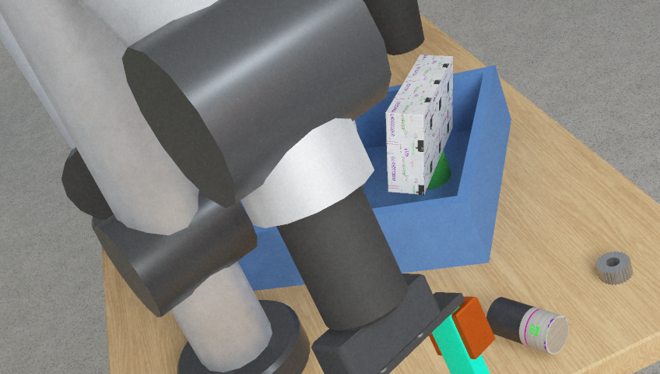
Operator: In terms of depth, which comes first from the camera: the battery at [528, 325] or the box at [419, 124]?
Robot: battery
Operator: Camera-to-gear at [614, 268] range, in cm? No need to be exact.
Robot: 78
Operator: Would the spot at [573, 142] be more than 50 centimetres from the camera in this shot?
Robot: yes
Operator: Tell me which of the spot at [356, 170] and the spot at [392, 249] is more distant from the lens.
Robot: spot at [392, 249]
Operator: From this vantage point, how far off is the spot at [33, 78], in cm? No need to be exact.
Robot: 104
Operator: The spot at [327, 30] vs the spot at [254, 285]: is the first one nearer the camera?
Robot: yes
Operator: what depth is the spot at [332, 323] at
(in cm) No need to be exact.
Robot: 50
